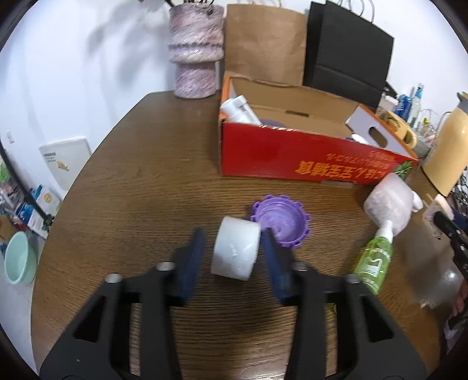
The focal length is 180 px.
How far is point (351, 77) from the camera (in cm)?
33.0
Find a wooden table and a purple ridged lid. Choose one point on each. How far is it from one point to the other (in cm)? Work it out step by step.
Wooden table: pixel (140, 181), depth ≈ 19.2 cm
Purple ridged lid: pixel (282, 221), depth ≈ 15.0 cm
Offset across the image ≈ 15.5 cm
Depth offset = 19.2 − 15.0 = 4.2 cm
Distance = √(offset across the image² + depth offset²) = √(15.5² + 4.2²) = 16.1 cm
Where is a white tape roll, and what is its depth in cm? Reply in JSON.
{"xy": [235, 251], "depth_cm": 10.3}
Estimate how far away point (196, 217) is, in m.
0.17
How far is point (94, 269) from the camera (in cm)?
11.3
